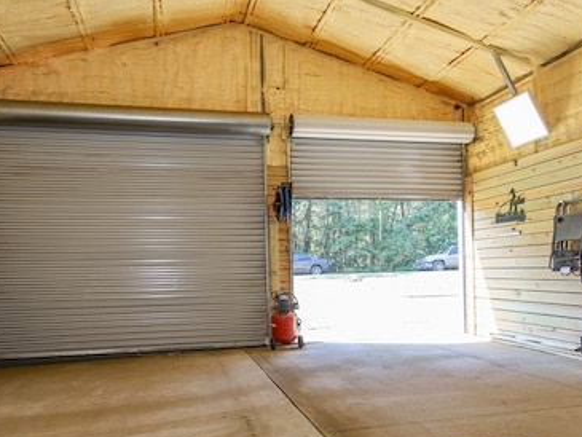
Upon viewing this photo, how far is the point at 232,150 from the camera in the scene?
6.83 m

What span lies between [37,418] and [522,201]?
6.46 metres

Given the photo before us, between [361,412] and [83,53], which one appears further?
[83,53]

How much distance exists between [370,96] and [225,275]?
12.0ft

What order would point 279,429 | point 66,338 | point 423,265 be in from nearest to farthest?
point 279,429, point 66,338, point 423,265

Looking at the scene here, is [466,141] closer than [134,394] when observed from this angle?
No

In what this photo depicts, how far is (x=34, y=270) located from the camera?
5.97 metres

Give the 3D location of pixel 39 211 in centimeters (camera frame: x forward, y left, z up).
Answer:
(605, 339, 8)

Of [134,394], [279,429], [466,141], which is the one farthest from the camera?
[466,141]

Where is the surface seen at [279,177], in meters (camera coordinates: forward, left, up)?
(7.04, 0.18, 0.59)

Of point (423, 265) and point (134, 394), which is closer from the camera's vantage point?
point (134, 394)

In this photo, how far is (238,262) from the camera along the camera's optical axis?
671 centimetres

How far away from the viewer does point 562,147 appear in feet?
20.1

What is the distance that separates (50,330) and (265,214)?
338cm

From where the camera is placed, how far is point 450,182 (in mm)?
7827

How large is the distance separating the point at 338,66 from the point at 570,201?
12.6 feet

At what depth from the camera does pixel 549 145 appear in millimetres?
6336

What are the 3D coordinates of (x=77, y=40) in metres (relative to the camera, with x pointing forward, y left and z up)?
(6.16, 2.81, 2.30)

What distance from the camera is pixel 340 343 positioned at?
22.2 ft

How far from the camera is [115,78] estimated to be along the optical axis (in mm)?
6554

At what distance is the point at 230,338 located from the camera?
6544 mm

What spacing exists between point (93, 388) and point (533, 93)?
21.9 ft

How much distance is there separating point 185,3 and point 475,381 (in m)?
5.65
